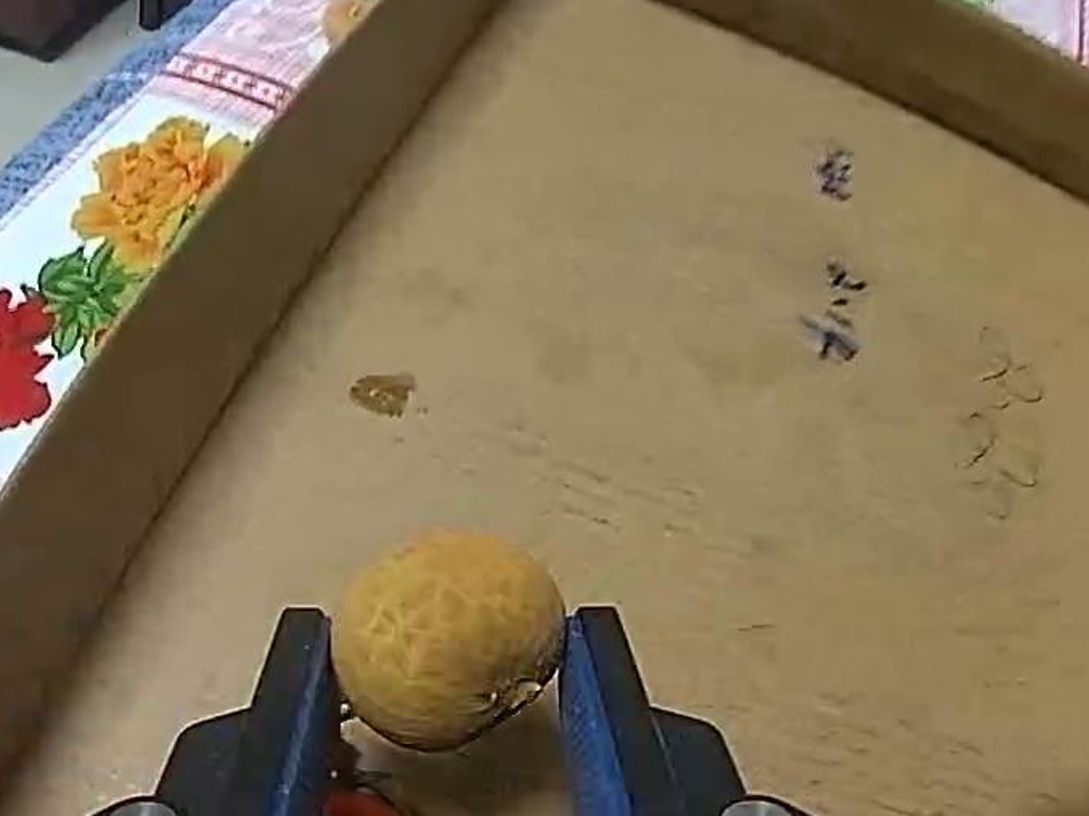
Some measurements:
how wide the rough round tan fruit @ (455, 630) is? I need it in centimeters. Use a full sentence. The estimated width of the rough round tan fruit @ (455, 630) is 2.8 centimeters.
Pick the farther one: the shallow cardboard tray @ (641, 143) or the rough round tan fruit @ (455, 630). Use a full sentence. Of the pair the shallow cardboard tray @ (641, 143) and the rough round tan fruit @ (455, 630), the one farther out is the shallow cardboard tray.
